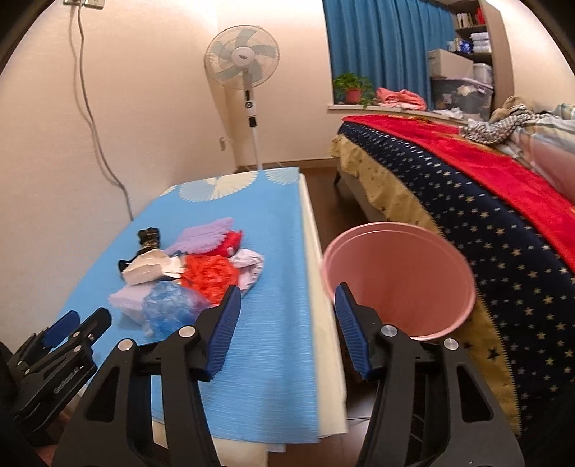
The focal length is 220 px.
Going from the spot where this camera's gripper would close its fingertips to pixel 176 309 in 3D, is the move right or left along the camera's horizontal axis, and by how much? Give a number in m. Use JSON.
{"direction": "left", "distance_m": 0.107}

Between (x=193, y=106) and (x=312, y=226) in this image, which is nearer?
(x=312, y=226)

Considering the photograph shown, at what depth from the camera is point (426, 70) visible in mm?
1516

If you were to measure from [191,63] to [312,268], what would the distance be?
1.12 metres

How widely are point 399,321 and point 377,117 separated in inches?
33.70

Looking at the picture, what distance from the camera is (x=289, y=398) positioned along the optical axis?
6.43 inches

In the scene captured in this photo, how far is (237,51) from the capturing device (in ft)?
2.87

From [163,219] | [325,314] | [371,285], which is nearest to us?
[325,314]

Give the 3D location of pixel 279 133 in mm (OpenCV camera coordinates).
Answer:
(-62, -758, 1503)

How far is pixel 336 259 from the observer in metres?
0.36

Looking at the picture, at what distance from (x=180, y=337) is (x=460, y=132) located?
105.5 cm

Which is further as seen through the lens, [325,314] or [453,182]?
[453,182]

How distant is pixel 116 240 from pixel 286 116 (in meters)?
1.40

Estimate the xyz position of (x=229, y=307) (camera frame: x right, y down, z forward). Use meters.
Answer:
(-0.027, 0.034, 0.098)

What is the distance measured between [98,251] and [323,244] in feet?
2.68

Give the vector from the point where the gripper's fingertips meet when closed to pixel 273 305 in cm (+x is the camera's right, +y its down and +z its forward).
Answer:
(-1.8, 4.9, 13.2)

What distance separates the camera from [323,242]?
948mm

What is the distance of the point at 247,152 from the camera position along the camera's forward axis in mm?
1574

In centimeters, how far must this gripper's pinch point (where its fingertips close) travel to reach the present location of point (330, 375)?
11.6

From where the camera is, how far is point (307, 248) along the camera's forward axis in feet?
1.11

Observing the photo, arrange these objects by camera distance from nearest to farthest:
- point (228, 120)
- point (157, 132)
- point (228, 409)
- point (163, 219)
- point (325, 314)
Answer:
1. point (228, 409)
2. point (325, 314)
3. point (163, 219)
4. point (157, 132)
5. point (228, 120)

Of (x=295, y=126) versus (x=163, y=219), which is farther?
(x=295, y=126)

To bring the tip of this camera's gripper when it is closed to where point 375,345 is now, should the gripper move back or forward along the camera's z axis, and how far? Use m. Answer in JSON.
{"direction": "back", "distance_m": 0.058}

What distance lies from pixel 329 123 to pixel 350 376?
62.06 inches

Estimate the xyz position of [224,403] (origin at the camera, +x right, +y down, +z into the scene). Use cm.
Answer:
(-6.0, 16.0, 16.0)

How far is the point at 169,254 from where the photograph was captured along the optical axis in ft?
1.13

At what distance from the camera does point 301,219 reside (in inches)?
15.66
